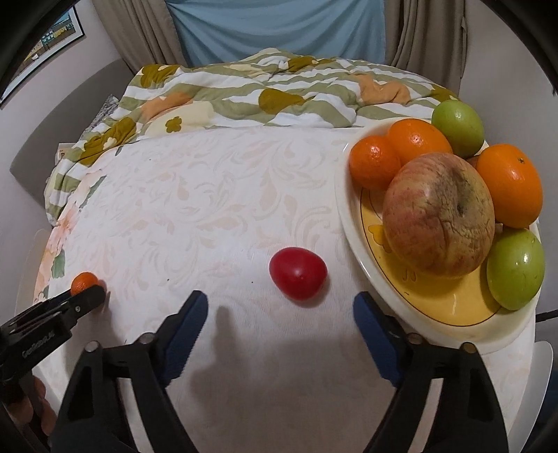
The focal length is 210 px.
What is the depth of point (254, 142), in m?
0.209
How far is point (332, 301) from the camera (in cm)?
12.6
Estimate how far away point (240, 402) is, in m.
0.102
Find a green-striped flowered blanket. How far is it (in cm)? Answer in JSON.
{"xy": [258, 95], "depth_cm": 54.3}
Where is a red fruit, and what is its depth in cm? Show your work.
Pixel: (299, 273)
Edges: (278, 251), (317, 291)
Size in the image = sqrt((317 - 278)^2 + (291 - 251)^2) = 56 px
Physical size ≈ 3.2 cm
Depth = focal length * physical size / size in the image = 210 * 3.2 / 56 = 12.0 cm
